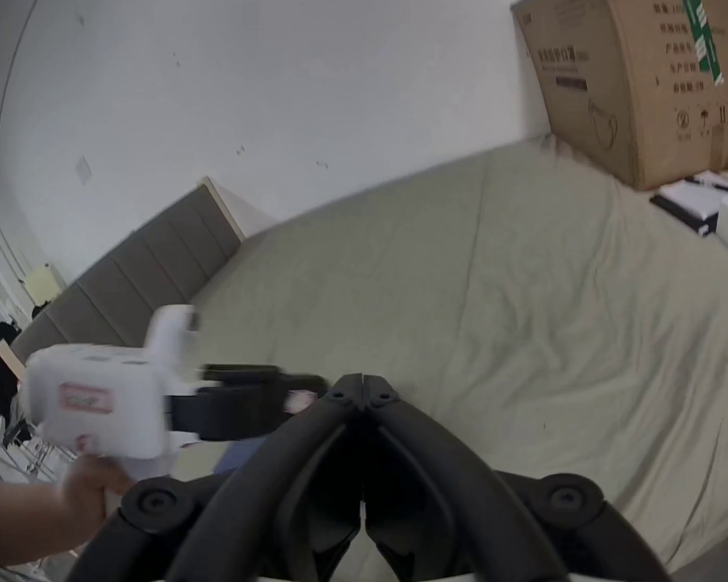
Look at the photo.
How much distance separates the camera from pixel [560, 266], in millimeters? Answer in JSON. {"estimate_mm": 411}
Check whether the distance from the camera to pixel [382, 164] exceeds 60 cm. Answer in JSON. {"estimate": true}
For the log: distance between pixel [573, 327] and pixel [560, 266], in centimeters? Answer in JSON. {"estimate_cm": 12.6}
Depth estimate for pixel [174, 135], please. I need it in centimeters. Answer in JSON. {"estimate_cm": 115.1}
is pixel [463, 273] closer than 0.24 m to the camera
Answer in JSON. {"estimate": false}
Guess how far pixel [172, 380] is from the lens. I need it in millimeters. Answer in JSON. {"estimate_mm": 166}
